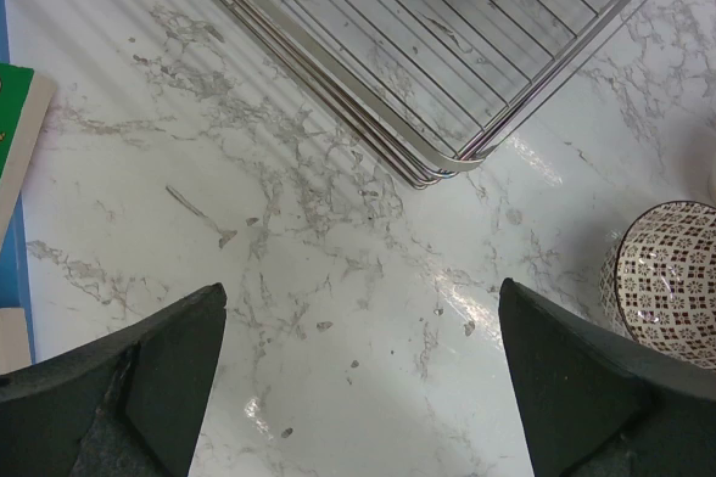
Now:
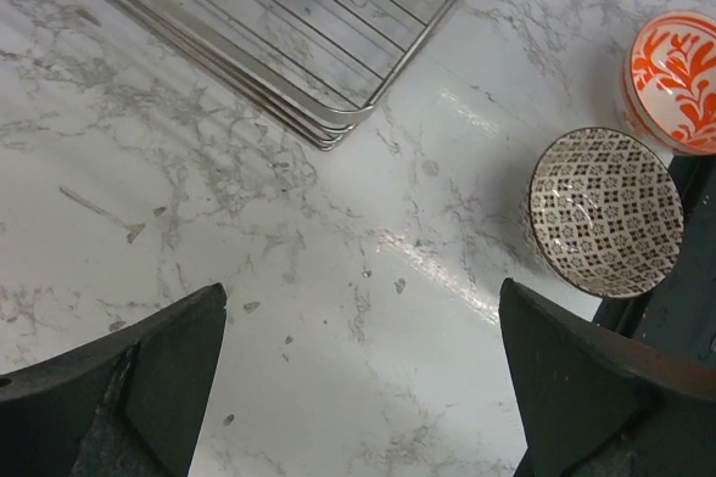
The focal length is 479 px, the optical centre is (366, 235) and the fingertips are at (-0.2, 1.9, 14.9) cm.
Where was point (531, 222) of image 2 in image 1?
[615, 287]
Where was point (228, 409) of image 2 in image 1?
[288, 422]
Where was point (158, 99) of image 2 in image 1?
[266, 116]
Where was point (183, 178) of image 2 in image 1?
[277, 193]
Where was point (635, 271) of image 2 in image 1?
[715, 353]
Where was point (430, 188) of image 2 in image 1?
[511, 236]
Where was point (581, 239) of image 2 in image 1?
[658, 310]
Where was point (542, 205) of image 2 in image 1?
[622, 269]
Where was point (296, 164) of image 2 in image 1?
[385, 195]
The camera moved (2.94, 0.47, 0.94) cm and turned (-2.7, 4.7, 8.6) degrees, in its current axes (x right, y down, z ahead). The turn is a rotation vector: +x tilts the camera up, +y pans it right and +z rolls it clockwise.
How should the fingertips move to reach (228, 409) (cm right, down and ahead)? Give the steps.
In image 1: (288, 422)
Lens distortion: small
Corrected for the turn = (288, 422) rotated by (2.7, -4.7, -8.6) degrees = (276, 411)
Parallax in x = 276 - 228 = 48 px
Pixels from centre = 276 - 366 = -90 px
Depth = (focal length · move right - pixels from centre · move ahead) / parallax = (479 · 2.94 - (-90) · 0.94) / 48 = (1408.26 - (-84.6)) / 48 = 1492.86 / 48 = 31.1 cm
Right of the camera ≈ -9.0 cm
Down from the camera ≈ 11.4 cm
Offset = (right, down, depth) - fingertips = (-9.0, 11.4, 31.1) - (-0.2, 1.9, 14.9) = (-8.8, 9.5, 16.2) cm
Between the fingers? no
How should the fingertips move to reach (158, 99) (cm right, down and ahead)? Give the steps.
In image 1: (266, 116)
Lens distortion: small
Corrected for the turn = (266, 116) rotated by (2.7, -4.7, -8.6) degrees = (204, 109)
Parallax in x = 204 - 158 = 46 px
Pixels from centre = 204 - 366 = -162 px
Depth = (focal length · move right - pixels from centre · move ahead) / parallax = (479 · 2.94 - (-162) · 0.94) / 46 = (1408.26 - (-152.28)) / 46 = 1560.54 / 46 = 33.9 cm
Right of the camera = (x - centre x) · depth / focal length = (158 - 366) · 33.9 / 479 = -14.7 cm
Down from the camera = (y - centre y) · depth / focal length = (99 - 235) · 33.9 / 479 = -9.6 cm
Offset = (right, down, depth) - fingertips = (-14.7, -9.6, 33.9) - (-0.2, 1.9, 14.9) = (-14.5, -11.5, 19.0) cm
Between the fingers? no
